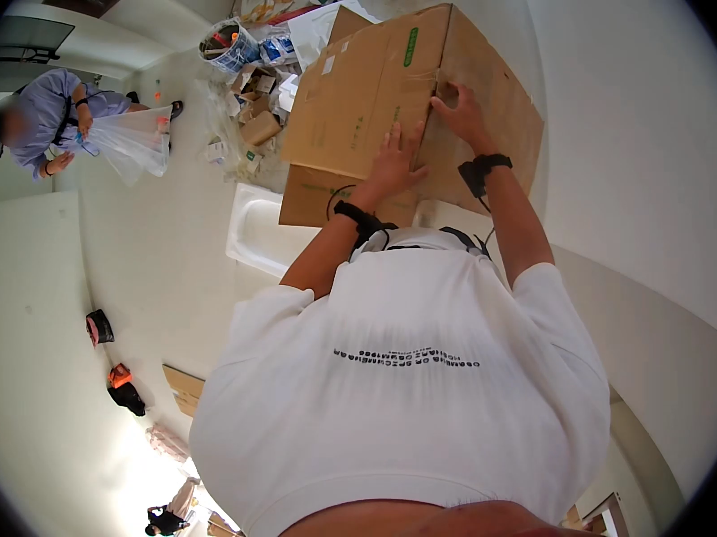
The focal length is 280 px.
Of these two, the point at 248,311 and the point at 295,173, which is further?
the point at 295,173

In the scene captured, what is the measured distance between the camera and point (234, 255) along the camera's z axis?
1.609m

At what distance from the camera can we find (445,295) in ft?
1.127

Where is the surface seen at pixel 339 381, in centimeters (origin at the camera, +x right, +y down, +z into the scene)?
(-1.6, 10.3, 23.6)

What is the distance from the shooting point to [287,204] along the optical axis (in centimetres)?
98.2

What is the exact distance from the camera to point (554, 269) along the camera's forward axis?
1.006ft

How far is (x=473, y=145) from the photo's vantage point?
0.423 m

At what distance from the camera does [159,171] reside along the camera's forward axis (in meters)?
1.142

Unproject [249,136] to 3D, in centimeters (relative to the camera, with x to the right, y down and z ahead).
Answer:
(-60.6, -73.6, 133.2)

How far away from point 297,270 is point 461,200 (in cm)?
43.5

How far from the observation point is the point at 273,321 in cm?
34.3

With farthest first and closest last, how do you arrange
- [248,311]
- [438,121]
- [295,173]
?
1. [295,173]
2. [438,121]
3. [248,311]

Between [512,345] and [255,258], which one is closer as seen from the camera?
[512,345]

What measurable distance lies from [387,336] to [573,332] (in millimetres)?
211

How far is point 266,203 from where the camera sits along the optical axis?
62.87 inches

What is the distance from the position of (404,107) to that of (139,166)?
1.424 m

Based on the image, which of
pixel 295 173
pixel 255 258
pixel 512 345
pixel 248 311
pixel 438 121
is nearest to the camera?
pixel 512 345

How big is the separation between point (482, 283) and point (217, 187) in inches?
66.60

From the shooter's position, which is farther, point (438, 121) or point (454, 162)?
point (454, 162)

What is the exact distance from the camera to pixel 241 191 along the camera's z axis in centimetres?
141.7

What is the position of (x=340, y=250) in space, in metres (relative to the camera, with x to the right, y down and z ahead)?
(-0.029, -0.030, 0.443)

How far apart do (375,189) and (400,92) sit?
271 mm

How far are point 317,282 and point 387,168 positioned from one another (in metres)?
0.238
